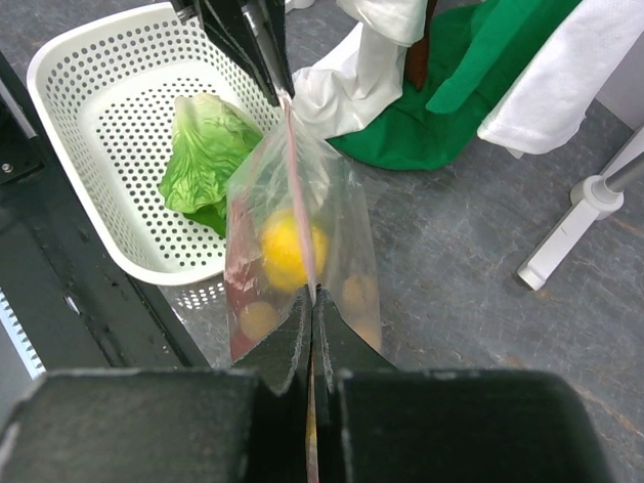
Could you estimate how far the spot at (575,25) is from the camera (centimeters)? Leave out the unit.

23.4

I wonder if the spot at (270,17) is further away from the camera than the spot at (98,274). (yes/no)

no

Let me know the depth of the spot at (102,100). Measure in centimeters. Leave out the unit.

52.9

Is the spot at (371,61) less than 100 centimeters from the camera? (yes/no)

yes

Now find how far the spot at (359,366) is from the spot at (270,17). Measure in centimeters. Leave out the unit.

26.7

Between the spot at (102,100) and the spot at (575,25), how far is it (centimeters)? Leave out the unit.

53.5

